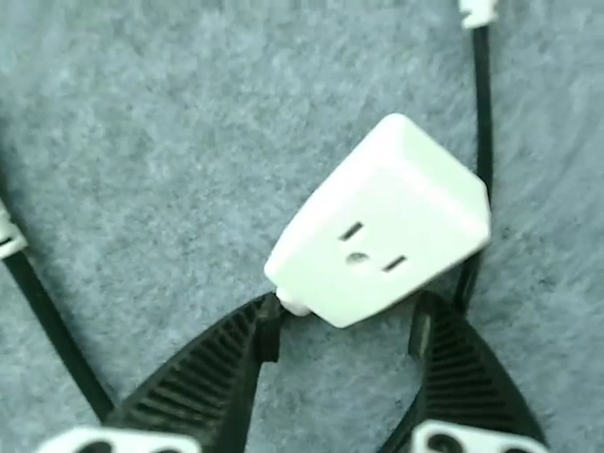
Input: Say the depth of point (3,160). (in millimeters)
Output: Around 128 mm.
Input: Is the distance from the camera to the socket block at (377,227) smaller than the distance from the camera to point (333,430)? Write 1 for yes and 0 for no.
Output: 1
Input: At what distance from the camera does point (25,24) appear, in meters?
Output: About 0.118 m.
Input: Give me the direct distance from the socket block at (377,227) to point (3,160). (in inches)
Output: approx 4.5 in
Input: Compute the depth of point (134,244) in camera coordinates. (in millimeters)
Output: Approximately 135 mm.
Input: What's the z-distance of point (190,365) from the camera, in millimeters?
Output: Maybe 94 mm.
